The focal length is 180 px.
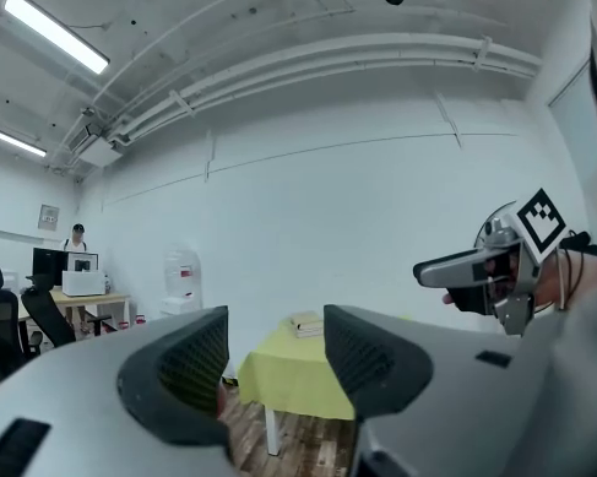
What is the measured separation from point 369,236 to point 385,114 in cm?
118.3

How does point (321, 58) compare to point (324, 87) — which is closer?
point (321, 58)

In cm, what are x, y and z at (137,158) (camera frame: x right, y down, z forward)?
(-270.3, -127.9, 227.7)

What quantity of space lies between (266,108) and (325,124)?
746 mm

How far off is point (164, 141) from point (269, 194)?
6.803ft

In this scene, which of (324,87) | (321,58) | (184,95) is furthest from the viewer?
(324,87)

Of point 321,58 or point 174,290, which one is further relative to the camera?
point 174,290

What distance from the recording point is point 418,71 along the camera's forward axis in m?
1.428

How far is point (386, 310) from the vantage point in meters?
1.383

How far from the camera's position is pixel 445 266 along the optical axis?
0.573 feet

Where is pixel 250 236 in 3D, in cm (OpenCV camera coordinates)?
(-43.2, -1.7, 164.8)

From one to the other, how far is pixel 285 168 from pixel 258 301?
1.222 m

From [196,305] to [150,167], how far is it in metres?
2.178

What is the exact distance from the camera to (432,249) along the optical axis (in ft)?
4.384

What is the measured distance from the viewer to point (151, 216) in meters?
2.009

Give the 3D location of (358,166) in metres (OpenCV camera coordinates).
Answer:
(0.528, -0.611, 1.498)

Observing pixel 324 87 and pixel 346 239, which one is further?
pixel 324 87

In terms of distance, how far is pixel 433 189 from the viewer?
1.354 meters

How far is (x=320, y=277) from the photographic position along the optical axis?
1498mm

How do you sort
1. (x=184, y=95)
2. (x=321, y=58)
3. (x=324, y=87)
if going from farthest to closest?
(x=324, y=87) > (x=184, y=95) > (x=321, y=58)

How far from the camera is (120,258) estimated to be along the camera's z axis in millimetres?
2123

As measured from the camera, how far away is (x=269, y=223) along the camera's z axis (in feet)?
5.316

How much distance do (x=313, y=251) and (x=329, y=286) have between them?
0.301 meters
